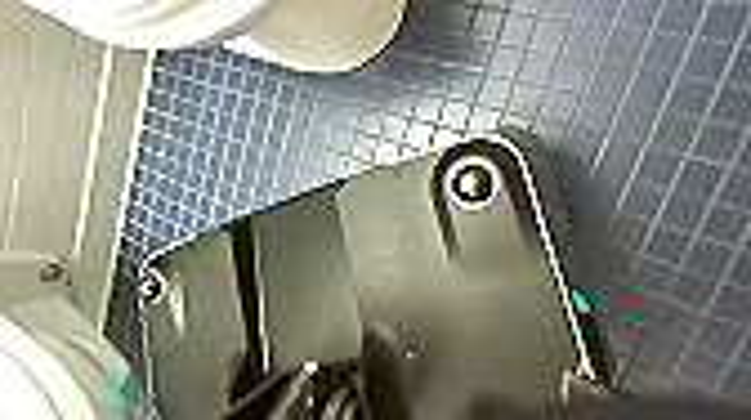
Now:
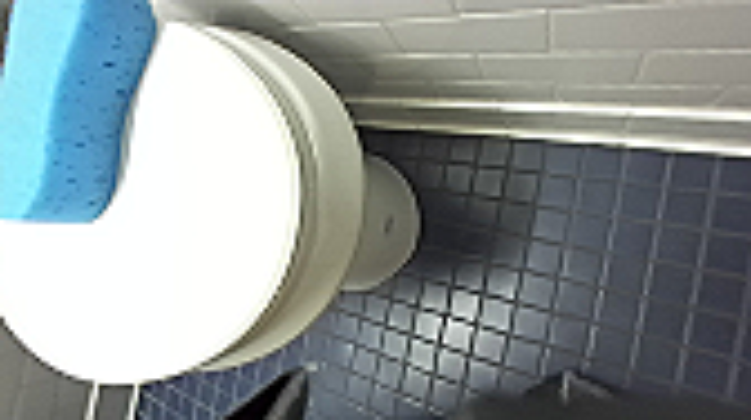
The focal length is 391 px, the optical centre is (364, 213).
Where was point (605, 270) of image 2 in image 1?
[571, 44]
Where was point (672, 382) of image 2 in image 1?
[607, 139]
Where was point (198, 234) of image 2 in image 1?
out of view
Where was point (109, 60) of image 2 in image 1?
out of view
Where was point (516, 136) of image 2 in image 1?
out of view
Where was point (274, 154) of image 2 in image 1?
out of view
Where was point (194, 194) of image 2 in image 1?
out of view
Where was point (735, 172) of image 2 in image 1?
out of view
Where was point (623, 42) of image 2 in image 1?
out of view
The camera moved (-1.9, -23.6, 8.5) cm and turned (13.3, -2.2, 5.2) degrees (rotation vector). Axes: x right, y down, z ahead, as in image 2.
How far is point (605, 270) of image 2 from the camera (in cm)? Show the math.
Match in image 1: (571, 44)
Lens distortion: small
Without the rotation = (571, 44) rotated by (-13.3, 2.2, -5.2) degrees = (563, 124)
Shift in y = 124 - 270 = -146 px
Pixels from centre = 124 - 213 = -89 px
Depth = (focal length · move down - pixels from centre · move ahead) / shift = (391 · (-23.6) - (-89) · 8.5) / (-146) = (-9227.6 - (-756.5)) / (-146) = -8471.1 / (-146) = 58.0 cm
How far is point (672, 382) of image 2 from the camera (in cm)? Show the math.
Match in image 1: (607, 139)
Lens distortion: small
Without the rotation = (607, 139) rotated by (-13.3, 2.2, -5.2) degrees = (619, 208)
Shift in y = 208 - 382 = -174 px
Pixels from centre = 208 - 213 = -5 px
Depth = (focal length · move down - pixels from centre · move ahead) / shift = (391 · (-23.6) - (-5) · 8.5) / (-174) = (-9227.6 - (-42.5)) / (-174) = -9185.1 / (-174) = 52.8 cm
